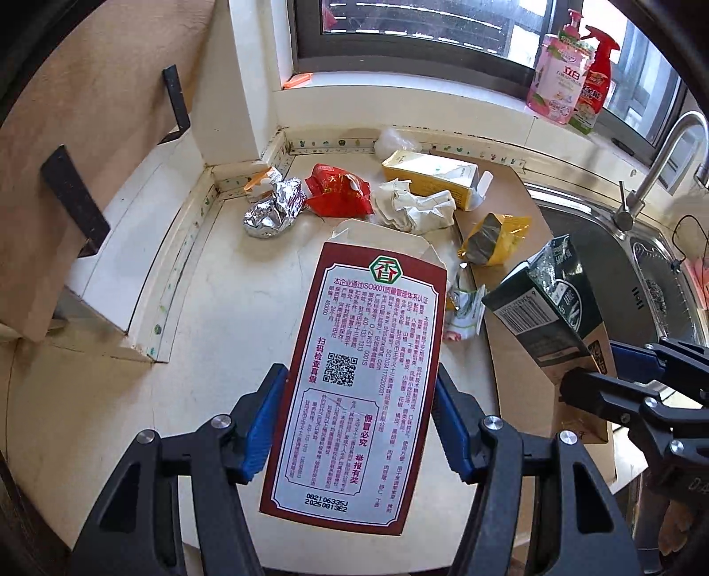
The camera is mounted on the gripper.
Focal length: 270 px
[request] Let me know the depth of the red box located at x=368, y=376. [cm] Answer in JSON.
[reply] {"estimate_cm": 9.8}
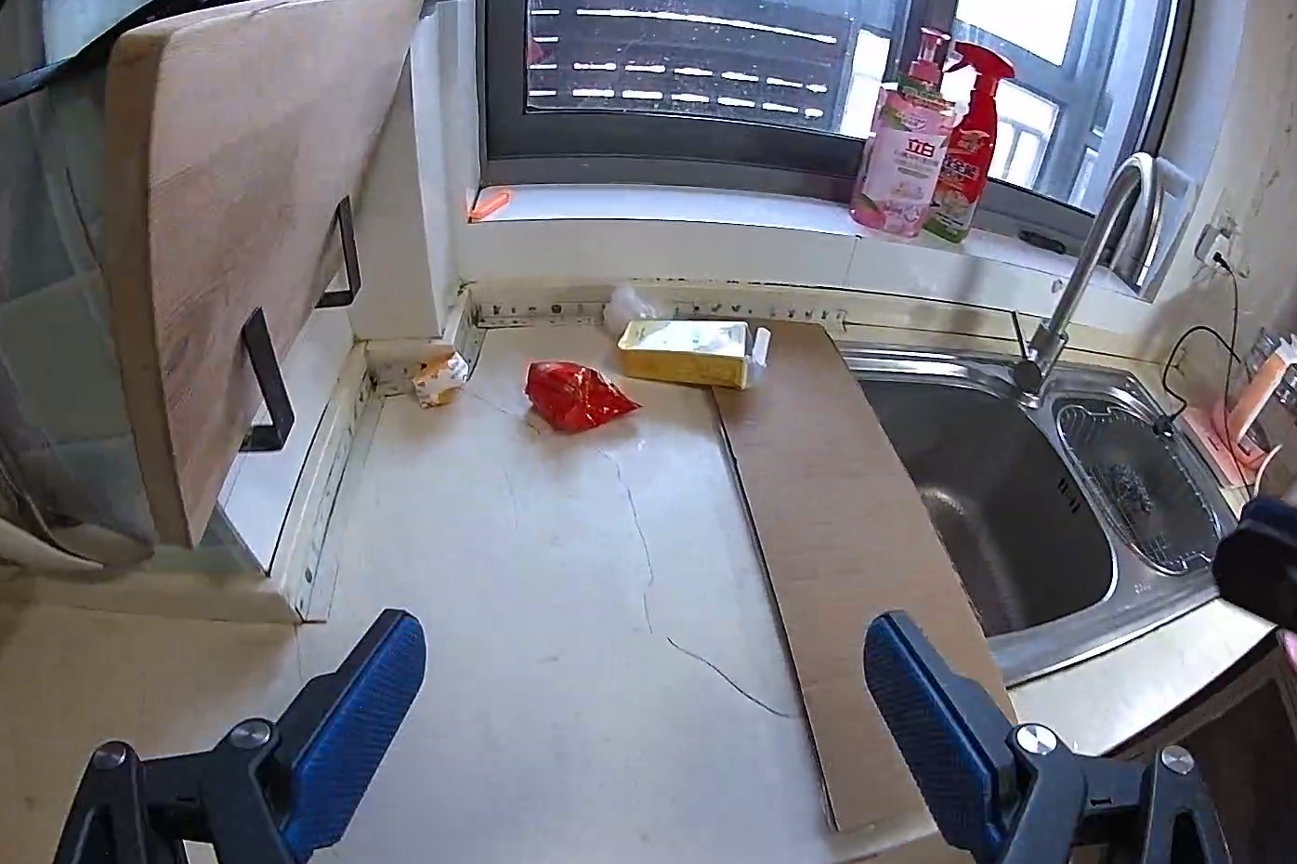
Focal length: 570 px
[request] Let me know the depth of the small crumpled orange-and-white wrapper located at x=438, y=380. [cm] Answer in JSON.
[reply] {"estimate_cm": 47.4}
